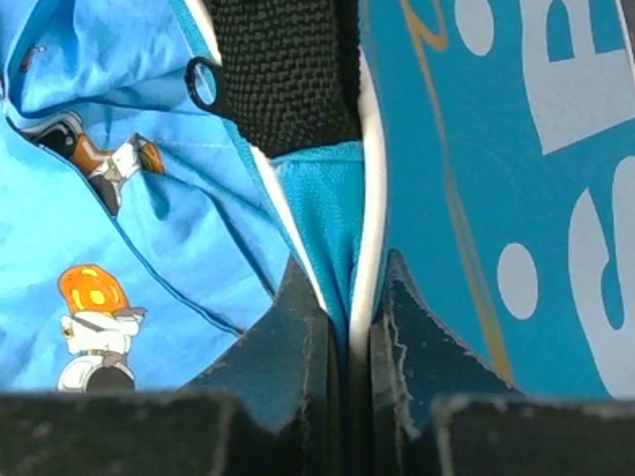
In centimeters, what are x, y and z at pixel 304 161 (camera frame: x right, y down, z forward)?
(-0.2, -1.1, 9.8)

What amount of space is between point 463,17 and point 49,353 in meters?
0.267

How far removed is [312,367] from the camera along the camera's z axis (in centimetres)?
8.5

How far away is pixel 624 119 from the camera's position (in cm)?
25.7

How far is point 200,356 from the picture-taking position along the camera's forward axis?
0.336m

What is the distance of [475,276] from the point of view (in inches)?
6.28

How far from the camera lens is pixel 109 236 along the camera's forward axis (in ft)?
1.026

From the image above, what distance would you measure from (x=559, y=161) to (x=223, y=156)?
6.31 inches

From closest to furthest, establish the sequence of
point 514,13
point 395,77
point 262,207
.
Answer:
point 395,77 < point 514,13 < point 262,207

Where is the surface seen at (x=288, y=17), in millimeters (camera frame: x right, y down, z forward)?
(-4, -29, 91)

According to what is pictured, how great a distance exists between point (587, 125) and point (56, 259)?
0.767ft

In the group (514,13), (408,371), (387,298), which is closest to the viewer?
(408,371)

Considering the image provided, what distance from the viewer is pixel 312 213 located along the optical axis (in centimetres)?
10.1

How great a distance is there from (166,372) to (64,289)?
6.1 centimetres

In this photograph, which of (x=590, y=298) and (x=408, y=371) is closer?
(x=408, y=371)

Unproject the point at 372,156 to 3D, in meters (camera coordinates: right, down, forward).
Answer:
(0.008, -0.012, 0.098)

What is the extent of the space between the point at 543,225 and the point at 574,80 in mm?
63

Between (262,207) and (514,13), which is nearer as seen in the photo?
(514,13)

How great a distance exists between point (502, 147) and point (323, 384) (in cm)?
11.8

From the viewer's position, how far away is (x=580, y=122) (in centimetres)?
22.7

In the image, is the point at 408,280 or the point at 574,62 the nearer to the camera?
the point at 408,280

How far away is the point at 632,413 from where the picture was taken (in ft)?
0.109

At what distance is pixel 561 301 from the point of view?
0.641ft
